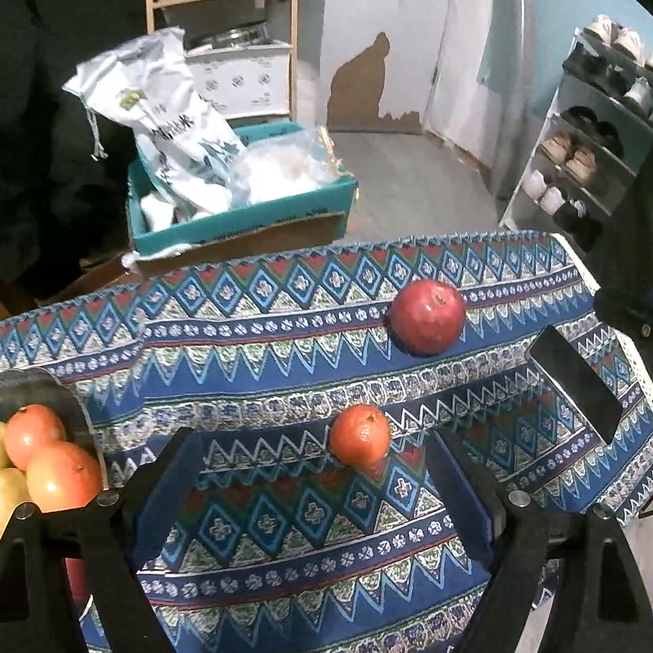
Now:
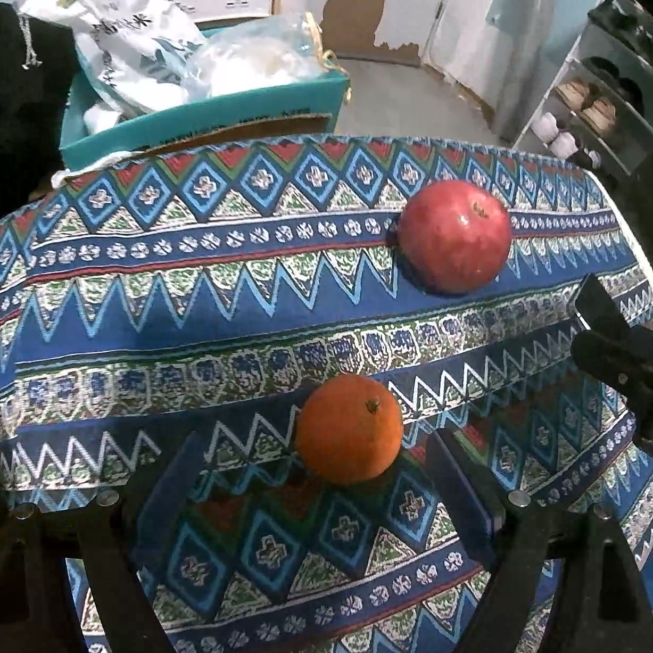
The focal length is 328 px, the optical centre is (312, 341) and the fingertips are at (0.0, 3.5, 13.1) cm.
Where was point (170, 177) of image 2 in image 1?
[239, 280]
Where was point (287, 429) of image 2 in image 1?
[323, 439]
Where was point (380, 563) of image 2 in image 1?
[383, 524]
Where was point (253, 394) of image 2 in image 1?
[303, 419]
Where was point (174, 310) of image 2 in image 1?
[252, 370]
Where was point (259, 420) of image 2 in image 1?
[307, 434]
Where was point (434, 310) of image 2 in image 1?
[415, 366]
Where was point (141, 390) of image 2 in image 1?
[236, 416]
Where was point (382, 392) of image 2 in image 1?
[377, 413]
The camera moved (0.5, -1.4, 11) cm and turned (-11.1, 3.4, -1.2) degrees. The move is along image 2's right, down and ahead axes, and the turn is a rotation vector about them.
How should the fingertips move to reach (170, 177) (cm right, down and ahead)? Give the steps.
Same point in image 1: (239, 280)
Lens distortion: too large to triangulate
Depth ≈ 17.6 cm
Right of the camera ≈ -9.1 cm
Down from the camera ≈ -10.5 cm
Offset = (right, down, depth) − fingertips = (-9.1, -10.5, 17.6) − (0.0, 3.5, 13.1) = (-9.1, -14.0, 4.5) cm
Between the fingers? no
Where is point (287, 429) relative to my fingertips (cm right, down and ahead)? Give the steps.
Same point in image 1: (323, 439)
Lens distortion: small
Corrected for the turn = (323, 439) rotated by (11.1, -3.4, 1.2) degrees = (302, 373)
Shift in y = 373 − 429 = -56 px
Pixels from centre = 373 − 341 = 32 px
Depth = (focal length × move down − pixels from centre × move ahead) ÷ shift = (328 × (-1.4) − 32 × 11) ÷ (-56) = (-459.2 − 352) ÷ (-56) = -811.2 ÷ (-56) = 14.5 cm
Right of the camera = (x − centre x) × depth ÷ focal length = (287 − 312) × 14.5 ÷ 328 = -1.1 cm
Down from the camera = (y − centre y) × depth ÷ focal length = (429 − 341) × 14.5 ÷ 328 = 3.9 cm
Offset = (right, down, depth) − fingertips = (-1.1, 3.9, 14.5) − (0.0, 3.5, 13.1) = (-1.1, 0.4, 1.4) cm
Between the fingers? maybe
